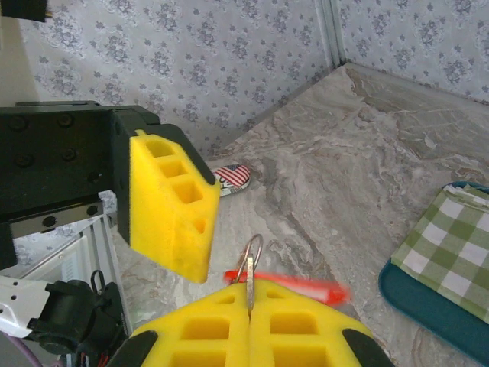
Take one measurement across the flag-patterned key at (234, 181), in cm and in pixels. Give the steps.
True span ≈ 5.9 cm
Opposite edges: (229, 165), (238, 192)
Apparent span = √((238 - 229)² + (192 - 165)²) = 28 px
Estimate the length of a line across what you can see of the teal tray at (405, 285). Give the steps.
True span ≈ 4.4 cm
Opposite edges: (427, 329), (447, 299)
Apparent span = √((447 - 427)² + (329 - 299)²) = 36 px
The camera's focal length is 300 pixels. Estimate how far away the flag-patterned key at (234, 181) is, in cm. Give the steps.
Depth = focal length · true span / apparent span = 300 · 5.9 / 28 = 63.2 cm
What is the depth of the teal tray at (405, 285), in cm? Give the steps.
Depth = focal length · true span / apparent span = 300 · 4.4 / 36 = 36.7 cm
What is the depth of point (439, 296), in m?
0.361
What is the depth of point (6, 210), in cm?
12.2
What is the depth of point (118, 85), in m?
0.600
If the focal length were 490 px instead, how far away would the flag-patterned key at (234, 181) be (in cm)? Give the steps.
Depth = focal length · true span / apparent span = 490 · 5.9 / 28 = 103.2 cm
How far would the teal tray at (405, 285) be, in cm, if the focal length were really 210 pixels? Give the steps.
Depth = focal length · true span / apparent span = 210 · 4.4 / 36 = 25.7 cm
